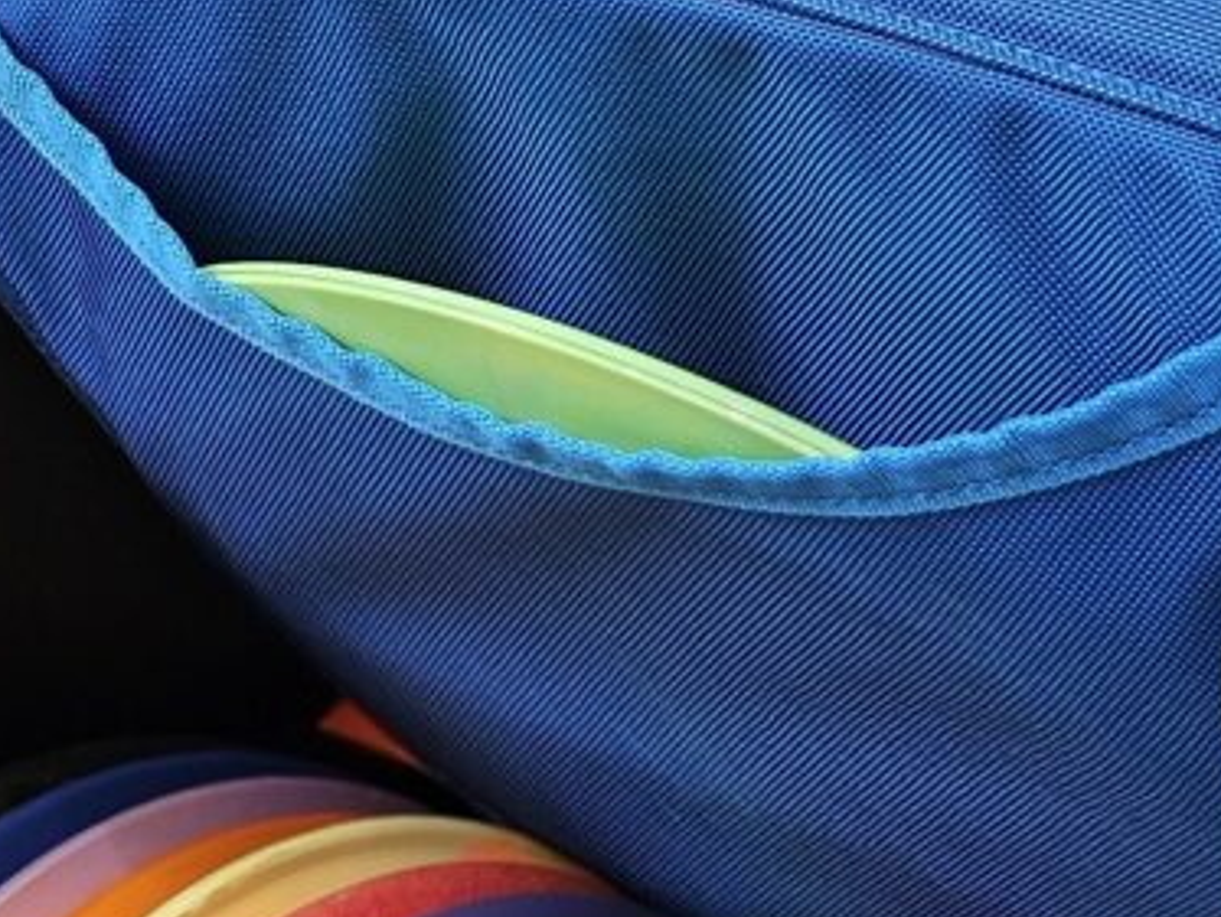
Query: Depth estimate for the green disc in pocket at (530, 367), please.
Result: Roughly 34.6 in.
